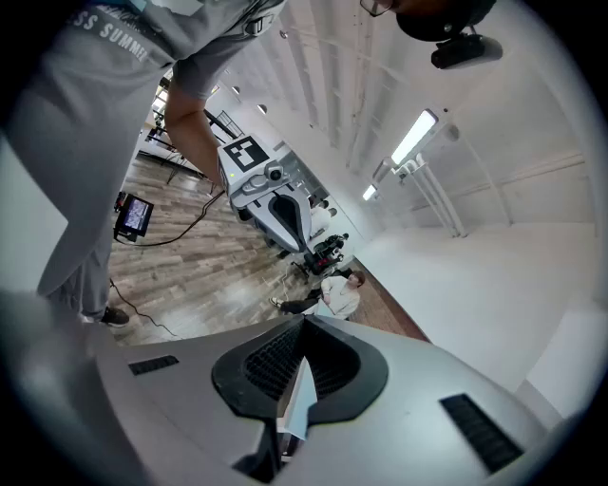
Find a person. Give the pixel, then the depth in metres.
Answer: (332, 292), 2.09 meters
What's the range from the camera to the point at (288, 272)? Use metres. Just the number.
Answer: 3.07
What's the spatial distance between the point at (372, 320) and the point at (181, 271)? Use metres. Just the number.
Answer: 2.33
